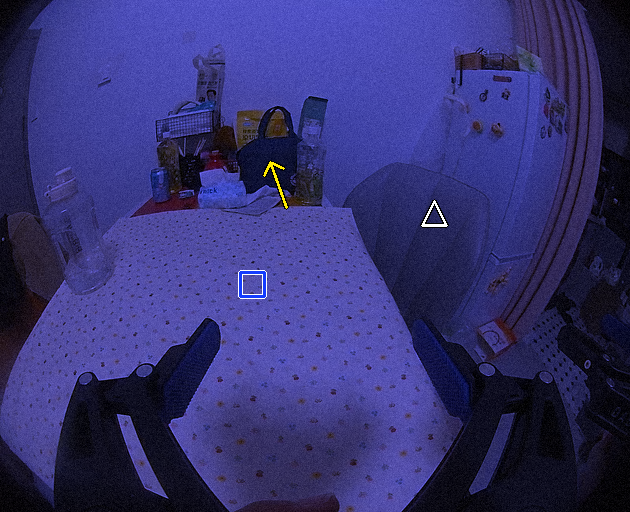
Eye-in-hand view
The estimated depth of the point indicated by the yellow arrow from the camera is seven hundred eleven millimetres.
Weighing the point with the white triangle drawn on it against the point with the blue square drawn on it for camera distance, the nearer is the point with the blue square drawn on it.
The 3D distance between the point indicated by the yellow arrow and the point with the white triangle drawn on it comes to five hundred nineteen millimetres.
